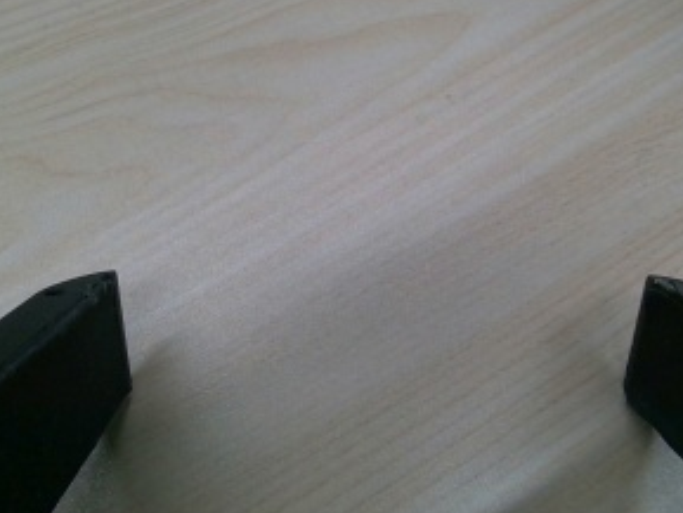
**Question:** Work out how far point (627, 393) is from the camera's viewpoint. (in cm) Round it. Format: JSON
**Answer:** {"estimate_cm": 10}

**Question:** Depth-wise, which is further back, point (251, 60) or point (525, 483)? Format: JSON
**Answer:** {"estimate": "point (251, 60)"}

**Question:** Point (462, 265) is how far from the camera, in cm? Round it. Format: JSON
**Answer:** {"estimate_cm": 11}

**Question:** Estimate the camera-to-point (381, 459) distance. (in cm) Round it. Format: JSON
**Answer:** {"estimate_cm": 9}

